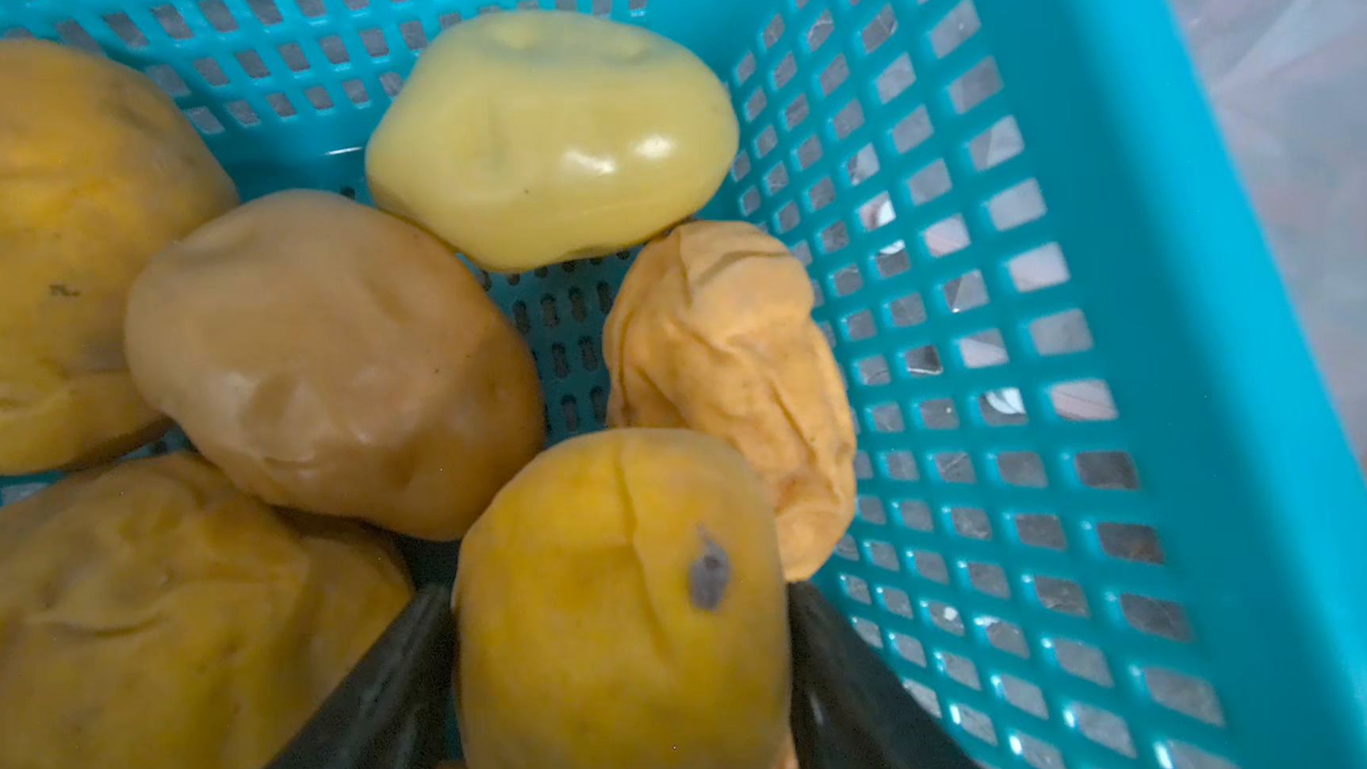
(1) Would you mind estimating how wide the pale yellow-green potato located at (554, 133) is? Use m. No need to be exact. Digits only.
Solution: 0.07
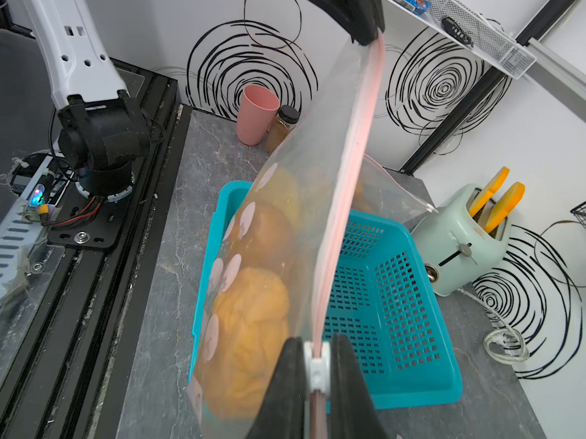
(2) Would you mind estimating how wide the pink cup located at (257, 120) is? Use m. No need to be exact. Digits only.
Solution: 0.07
